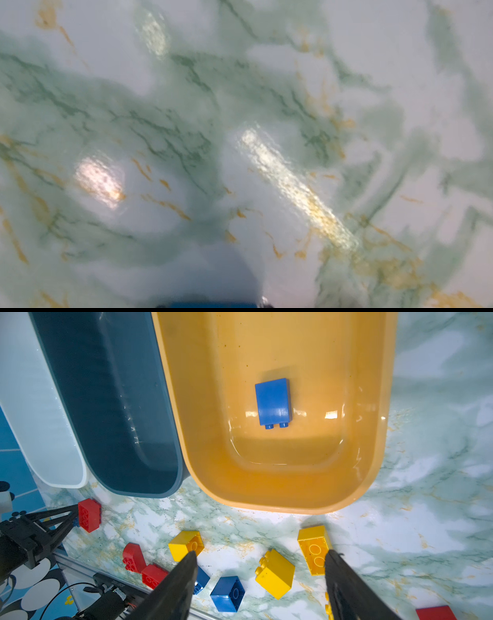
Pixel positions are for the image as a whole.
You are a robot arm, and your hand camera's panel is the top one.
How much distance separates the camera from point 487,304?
12.4 centimetres.

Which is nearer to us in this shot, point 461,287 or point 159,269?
Point 159,269.

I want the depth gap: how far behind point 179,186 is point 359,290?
2.5 centimetres.

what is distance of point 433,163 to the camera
10.0 centimetres.

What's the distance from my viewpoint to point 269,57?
8.0 centimetres.

